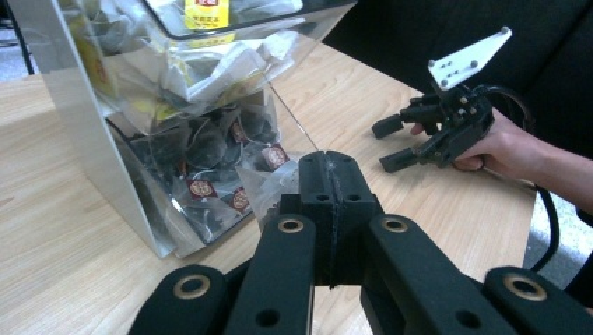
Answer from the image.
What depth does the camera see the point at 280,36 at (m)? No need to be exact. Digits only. 0.16
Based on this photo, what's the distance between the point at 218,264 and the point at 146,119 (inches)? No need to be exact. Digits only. 6
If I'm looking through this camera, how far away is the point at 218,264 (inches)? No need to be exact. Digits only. 10
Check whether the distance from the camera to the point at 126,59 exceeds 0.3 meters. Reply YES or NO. NO
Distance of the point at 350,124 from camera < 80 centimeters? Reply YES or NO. YES
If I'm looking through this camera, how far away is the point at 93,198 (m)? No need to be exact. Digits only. 0.28
